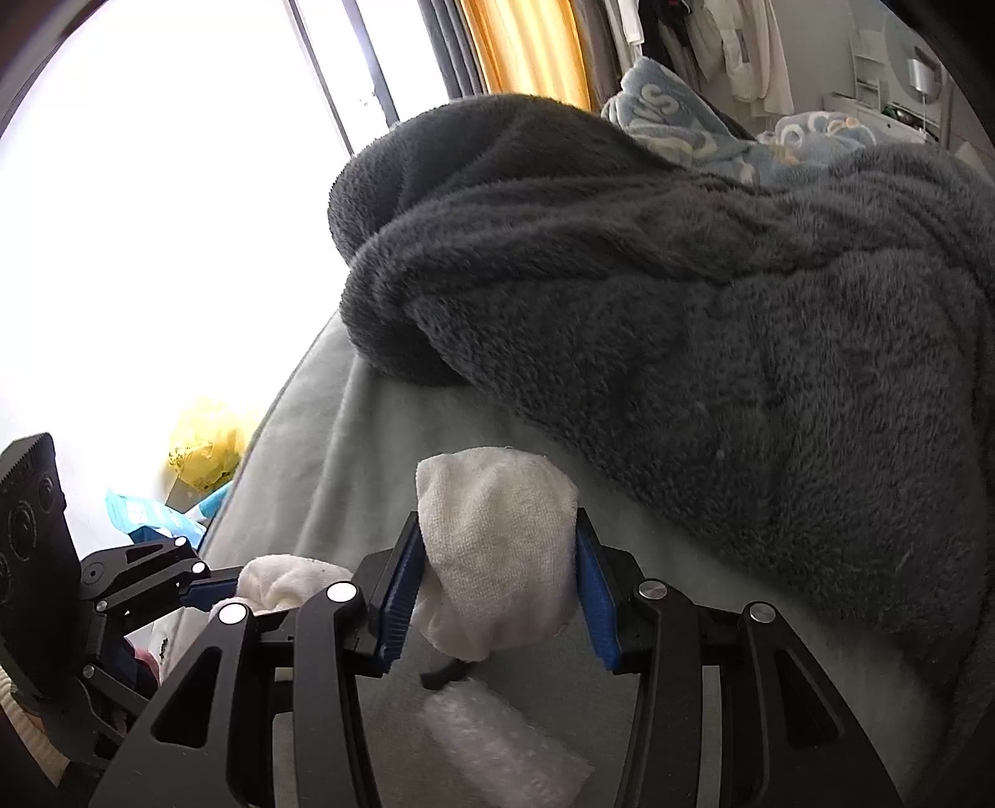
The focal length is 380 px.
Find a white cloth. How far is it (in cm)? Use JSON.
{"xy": [495, 511], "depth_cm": 10.2}
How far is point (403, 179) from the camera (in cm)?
21.3
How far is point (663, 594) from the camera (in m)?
0.07
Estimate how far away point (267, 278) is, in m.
1.26
